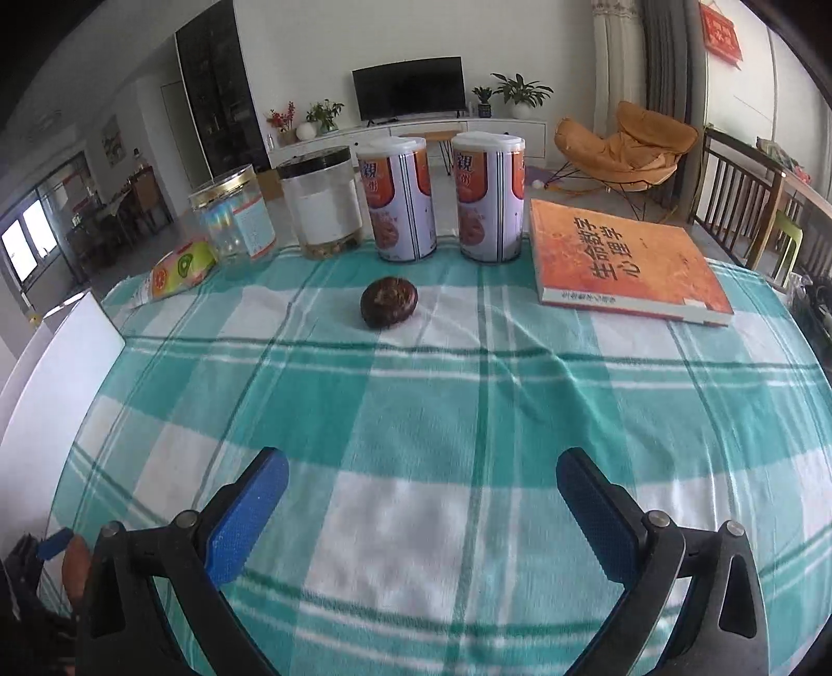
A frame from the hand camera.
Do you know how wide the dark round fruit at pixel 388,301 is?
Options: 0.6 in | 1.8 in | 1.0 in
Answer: 1.8 in
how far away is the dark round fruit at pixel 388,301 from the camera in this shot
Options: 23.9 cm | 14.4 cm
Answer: 23.9 cm
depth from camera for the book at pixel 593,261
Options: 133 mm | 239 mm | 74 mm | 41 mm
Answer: 239 mm
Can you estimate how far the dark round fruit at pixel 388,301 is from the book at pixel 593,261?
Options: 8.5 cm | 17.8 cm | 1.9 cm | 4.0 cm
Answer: 17.8 cm
